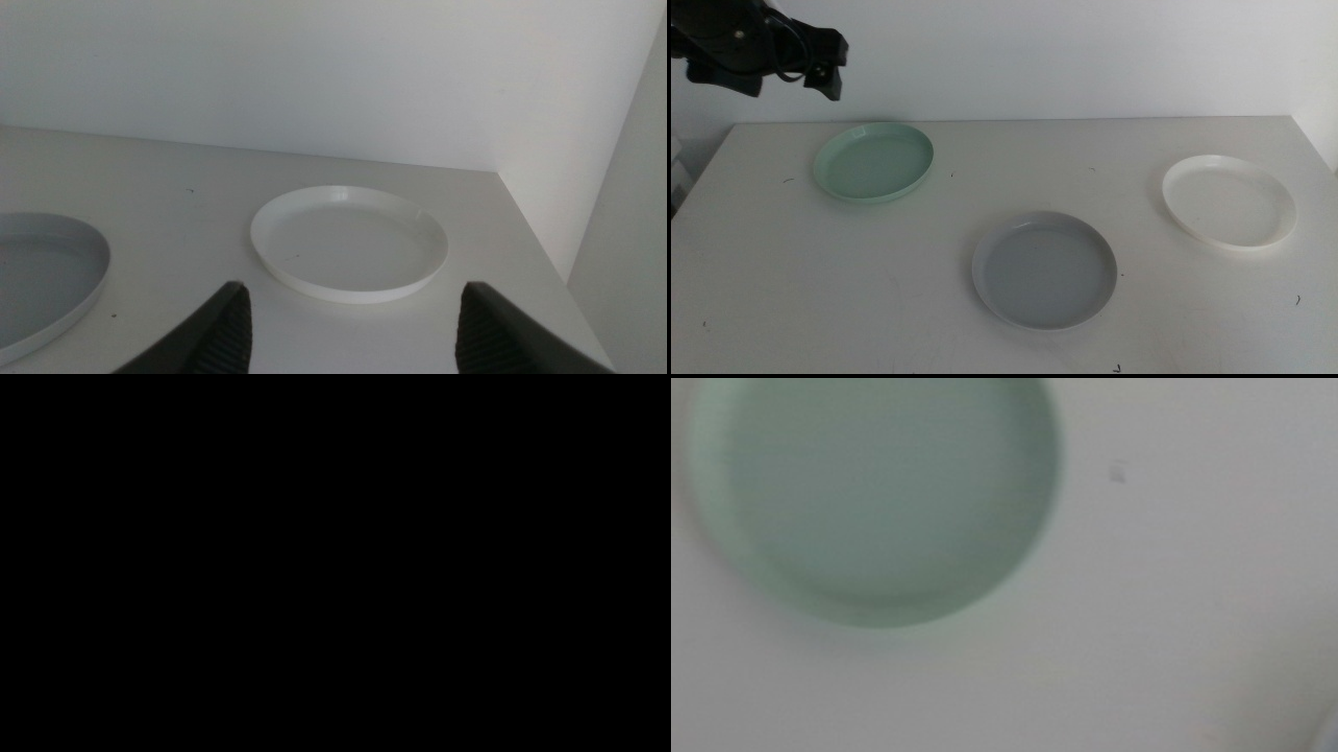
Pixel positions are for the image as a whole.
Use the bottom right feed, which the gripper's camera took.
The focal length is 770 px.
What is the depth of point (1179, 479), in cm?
40.0
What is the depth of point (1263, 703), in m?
0.37
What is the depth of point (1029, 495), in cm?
39.8
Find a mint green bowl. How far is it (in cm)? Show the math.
Location: (877, 465)
Opposite edges: (690, 474), (1059, 474)
Size in the image = 1059 - 690 = 369 px
Actual size ~ 19.2 cm
Depth = focal length * actual size / size in the image = 770 * 19.2 / 369 = 40.1 cm
